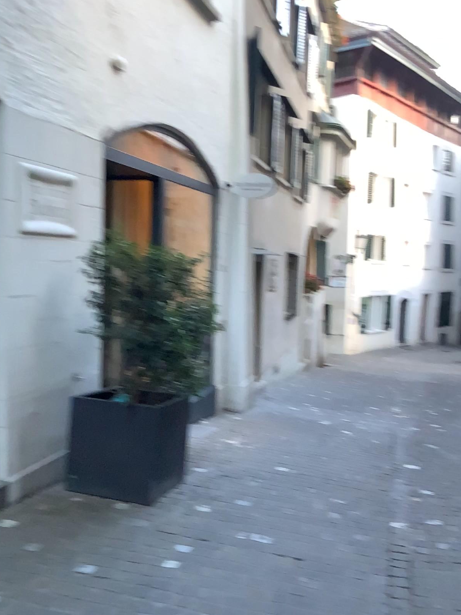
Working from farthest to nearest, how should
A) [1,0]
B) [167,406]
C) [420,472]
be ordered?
[420,472], [167,406], [1,0]

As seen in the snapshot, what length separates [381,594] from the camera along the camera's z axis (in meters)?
2.81

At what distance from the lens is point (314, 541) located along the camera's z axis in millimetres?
3368

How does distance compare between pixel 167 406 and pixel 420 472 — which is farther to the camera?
pixel 420 472

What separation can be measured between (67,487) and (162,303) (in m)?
1.30

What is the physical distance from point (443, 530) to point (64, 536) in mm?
2248

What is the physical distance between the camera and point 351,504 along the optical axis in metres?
4.07

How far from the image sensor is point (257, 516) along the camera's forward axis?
12.2 feet

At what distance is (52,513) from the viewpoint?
3.45 meters

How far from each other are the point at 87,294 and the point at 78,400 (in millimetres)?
692

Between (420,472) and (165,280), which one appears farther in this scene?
(420,472)

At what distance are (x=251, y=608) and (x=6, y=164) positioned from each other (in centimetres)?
261

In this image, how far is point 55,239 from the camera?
3.86 metres

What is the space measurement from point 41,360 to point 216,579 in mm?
1837

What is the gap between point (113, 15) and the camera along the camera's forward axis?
4089 mm

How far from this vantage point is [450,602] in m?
2.77

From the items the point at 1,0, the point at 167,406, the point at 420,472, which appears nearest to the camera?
the point at 1,0

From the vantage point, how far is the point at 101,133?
422 cm

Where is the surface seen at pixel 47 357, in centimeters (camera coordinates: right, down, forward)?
(-118, 32, 393)

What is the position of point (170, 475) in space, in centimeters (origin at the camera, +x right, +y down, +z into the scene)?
(-39, 109, 396)

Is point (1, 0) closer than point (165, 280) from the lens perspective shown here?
Yes

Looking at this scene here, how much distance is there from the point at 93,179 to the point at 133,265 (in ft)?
2.49

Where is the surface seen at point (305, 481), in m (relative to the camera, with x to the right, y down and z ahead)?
(0.56, 1.29, 4.54)
